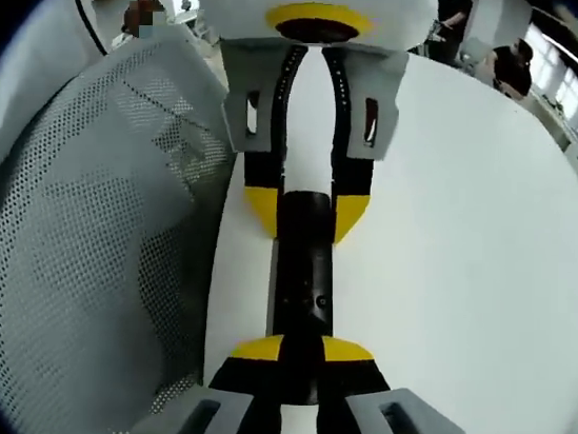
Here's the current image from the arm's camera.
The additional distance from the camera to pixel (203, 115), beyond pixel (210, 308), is 5.9 cm.
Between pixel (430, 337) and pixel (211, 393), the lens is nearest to pixel (211, 393).
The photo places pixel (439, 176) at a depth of 20.6 cm.
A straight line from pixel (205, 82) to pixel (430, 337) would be 32.5 cm long.
